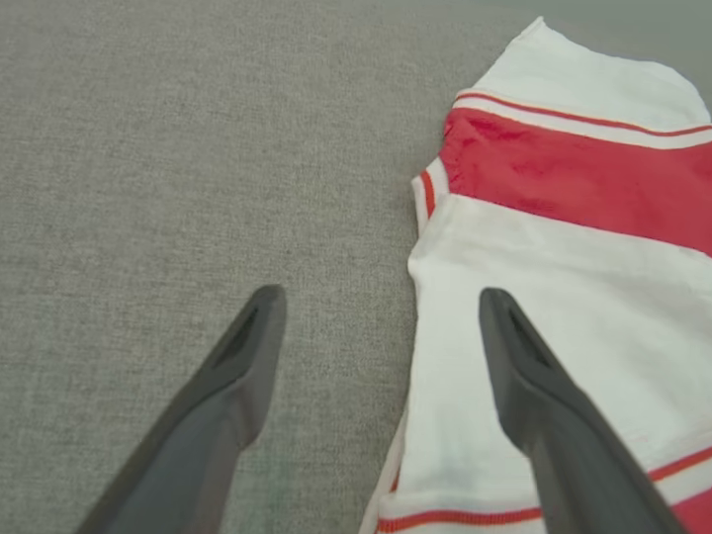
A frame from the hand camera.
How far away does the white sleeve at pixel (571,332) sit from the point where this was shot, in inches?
6.7
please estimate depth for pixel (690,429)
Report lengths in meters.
0.156
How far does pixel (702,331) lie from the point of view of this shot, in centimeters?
17.2
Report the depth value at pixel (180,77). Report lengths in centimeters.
22.9
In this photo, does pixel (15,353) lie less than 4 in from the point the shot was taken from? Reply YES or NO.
NO
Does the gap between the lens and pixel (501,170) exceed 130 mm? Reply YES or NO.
YES
